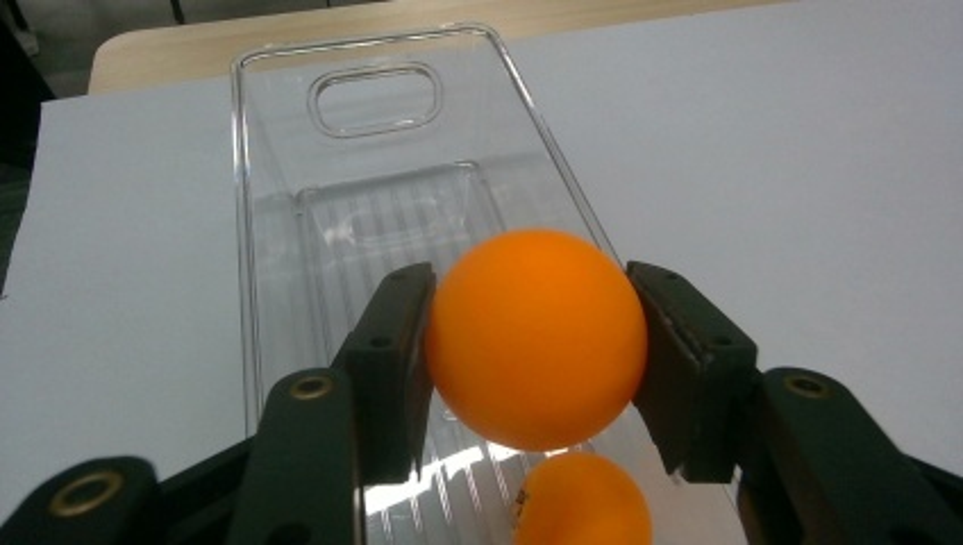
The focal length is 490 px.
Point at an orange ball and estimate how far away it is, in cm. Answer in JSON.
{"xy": [537, 337], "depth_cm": 7.3}
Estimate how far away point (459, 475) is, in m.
0.174
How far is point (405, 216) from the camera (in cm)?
23.3
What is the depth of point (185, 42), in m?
0.336
